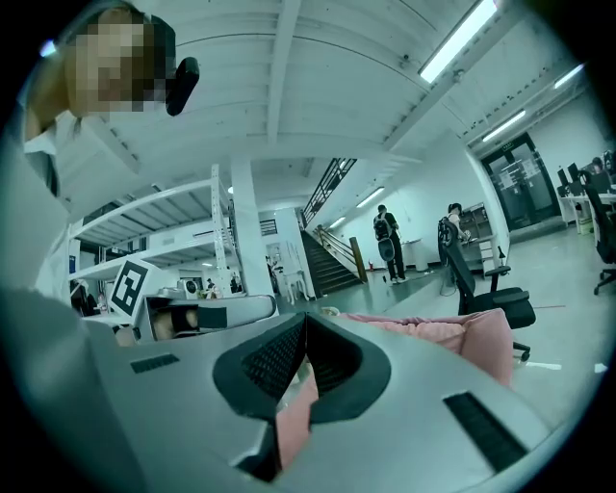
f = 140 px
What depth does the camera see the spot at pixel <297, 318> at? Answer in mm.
The depth is 101 mm.
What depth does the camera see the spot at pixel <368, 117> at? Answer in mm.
The depth is 1624 mm.
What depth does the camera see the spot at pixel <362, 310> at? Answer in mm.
The depth is 2047 mm.
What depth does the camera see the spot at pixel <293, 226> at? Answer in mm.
The depth is 3631 mm.
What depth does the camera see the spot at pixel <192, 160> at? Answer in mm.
The depth is 1354 mm.
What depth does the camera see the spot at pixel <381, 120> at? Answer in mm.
The depth is 1679 mm.
